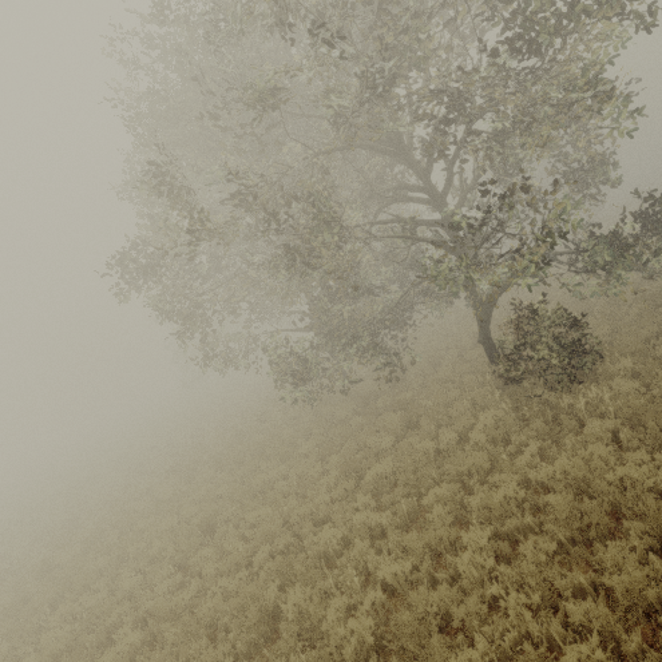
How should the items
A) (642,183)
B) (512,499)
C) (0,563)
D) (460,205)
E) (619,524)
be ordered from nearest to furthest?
1. (619,524)
2. (512,499)
3. (460,205)
4. (0,563)
5. (642,183)

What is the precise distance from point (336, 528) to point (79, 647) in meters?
5.61

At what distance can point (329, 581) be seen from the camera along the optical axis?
7.92 m

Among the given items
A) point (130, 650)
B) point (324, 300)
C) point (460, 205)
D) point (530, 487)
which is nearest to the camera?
point (530, 487)

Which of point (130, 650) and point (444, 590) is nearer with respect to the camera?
point (444, 590)

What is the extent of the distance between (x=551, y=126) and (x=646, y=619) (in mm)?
7764

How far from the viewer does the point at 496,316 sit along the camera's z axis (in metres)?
20.8

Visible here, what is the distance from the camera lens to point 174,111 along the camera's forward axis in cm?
1633

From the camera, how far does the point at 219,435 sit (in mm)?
22084

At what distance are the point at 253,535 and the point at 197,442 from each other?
15204 mm

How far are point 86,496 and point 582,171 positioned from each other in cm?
2730

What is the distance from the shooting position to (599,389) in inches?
359

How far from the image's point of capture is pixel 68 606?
11.6m

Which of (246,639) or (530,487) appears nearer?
(246,639)

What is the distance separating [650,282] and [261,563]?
629 inches

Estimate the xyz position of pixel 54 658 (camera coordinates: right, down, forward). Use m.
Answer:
(-5.71, 6.74, 9.87)

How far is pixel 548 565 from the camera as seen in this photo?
631cm

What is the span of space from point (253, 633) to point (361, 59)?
11823 mm

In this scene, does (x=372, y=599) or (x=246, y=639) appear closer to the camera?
(x=372, y=599)

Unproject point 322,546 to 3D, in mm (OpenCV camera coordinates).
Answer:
(-130, 4306, 9106)
